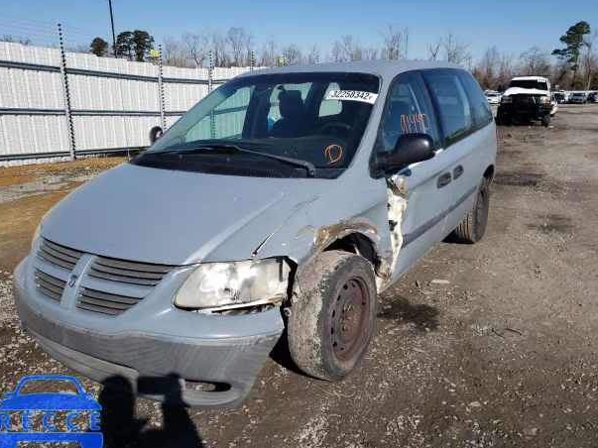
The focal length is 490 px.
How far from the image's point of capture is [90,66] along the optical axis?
11.7 meters

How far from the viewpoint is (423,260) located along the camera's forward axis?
4788 mm

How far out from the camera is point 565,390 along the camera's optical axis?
272 cm

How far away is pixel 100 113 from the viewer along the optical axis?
473 inches

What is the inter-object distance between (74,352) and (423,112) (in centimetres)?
288

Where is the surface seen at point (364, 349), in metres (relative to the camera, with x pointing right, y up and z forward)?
(0.39, -0.75, 2.90)

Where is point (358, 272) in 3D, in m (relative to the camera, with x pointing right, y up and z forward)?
(0.34, -0.27, 2.74)

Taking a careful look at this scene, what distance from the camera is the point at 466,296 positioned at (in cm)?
399

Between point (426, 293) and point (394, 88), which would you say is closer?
point (394, 88)

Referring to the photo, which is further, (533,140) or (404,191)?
(533,140)

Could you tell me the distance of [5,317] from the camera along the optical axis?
11.7 ft

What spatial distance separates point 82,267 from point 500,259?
394 centimetres

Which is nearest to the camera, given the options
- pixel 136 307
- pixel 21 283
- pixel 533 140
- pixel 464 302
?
pixel 136 307

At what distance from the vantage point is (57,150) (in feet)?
37.0

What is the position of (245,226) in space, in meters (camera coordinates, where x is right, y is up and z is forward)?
(-0.26, -0.01, 2.33)

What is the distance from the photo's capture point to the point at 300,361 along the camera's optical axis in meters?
2.53

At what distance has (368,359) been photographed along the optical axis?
3.04m

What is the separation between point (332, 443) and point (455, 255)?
10.2 ft

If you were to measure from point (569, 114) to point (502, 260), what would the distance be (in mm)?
28202

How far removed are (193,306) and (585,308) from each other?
311cm

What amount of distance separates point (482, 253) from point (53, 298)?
4.07 meters

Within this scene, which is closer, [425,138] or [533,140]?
[425,138]

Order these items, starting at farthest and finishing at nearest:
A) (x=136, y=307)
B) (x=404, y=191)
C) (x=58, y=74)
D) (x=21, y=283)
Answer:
(x=58, y=74) > (x=404, y=191) > (x=21, y=283) > (x=136, y=307)
